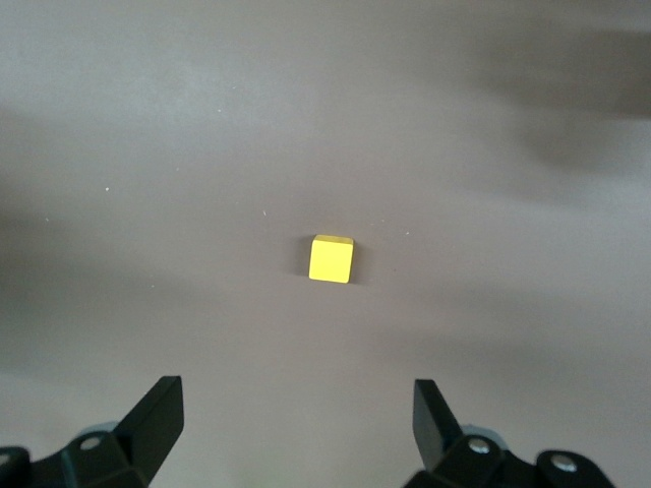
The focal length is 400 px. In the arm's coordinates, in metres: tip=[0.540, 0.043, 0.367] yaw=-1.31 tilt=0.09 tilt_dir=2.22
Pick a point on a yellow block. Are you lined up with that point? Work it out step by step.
Yellow block: pixel (331, 261)
Where the gripper would land: (337, 255)
Offset right in the image ≈ -0.008 m
Offset up in the image ≈ -0.008 m
Image right, in the arm's axes = (cos(yaw), sin(yaw)) = (cos(-1.31), sin(-1.31)) = (0.258, -0.966)
Image up, in the arm's axes = (-sin(yaw), cos(yaw)) = (0.966, 0.258)
Move = offset right · image right + offset up · image up = -0.008 · (0.258, -0.966) + (-0.008) · (0.966, 0.258) = (-0.010, 0.006) m
New position = tip + move = (0.540, 0.043) + (-0.010, 0.006) = (0.530, 0.049) m
Distance to move = √((-0.010)² + 0.006²) = 0.012 m
Lined up (within 0.02 m)? 0.012 < 0.02, so yes
